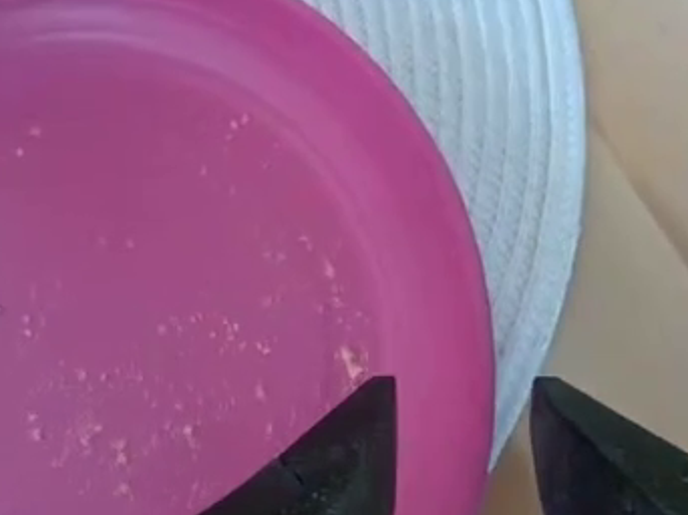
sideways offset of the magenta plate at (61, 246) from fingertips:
8.8 cm left
